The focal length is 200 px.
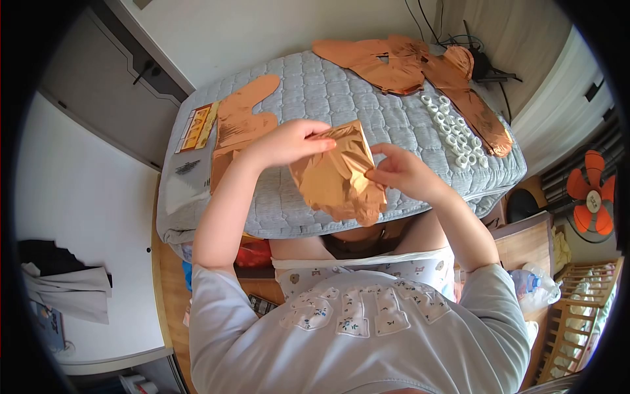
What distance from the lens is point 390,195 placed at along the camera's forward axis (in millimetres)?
408

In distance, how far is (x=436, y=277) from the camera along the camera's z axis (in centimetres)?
50.1

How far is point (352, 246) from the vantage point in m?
1.068

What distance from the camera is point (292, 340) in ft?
0.712

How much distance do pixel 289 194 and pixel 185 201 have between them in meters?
0.312

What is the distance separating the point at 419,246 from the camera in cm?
53.9

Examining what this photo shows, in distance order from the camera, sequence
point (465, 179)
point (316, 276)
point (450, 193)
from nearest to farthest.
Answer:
point (450, 193), point (465, 179), point (316, 276)

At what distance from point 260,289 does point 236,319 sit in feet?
1.701

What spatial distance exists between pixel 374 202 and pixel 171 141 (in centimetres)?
71.5

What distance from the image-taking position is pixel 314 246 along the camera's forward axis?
0.619m

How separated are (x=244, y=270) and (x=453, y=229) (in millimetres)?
753

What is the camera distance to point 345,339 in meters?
0.218

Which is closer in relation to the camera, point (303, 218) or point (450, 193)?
point (450, 193)

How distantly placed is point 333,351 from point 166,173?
684 millimetres

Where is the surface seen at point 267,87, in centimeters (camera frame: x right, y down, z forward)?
(-17.2, -36.4, 53.5)

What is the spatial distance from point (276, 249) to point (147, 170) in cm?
194.7

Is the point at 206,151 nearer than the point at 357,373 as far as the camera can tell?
No

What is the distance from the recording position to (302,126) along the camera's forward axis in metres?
0.288

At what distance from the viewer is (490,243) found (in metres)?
0.283

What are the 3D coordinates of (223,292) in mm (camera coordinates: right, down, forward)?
(-152, 133, 261)

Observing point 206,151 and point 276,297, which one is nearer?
point 206,151

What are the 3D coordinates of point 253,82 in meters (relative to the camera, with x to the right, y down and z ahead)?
(-0.233, -0.410, 0.556)

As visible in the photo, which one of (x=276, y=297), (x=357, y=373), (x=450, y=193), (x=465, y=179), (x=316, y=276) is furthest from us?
(x=276, y=297)
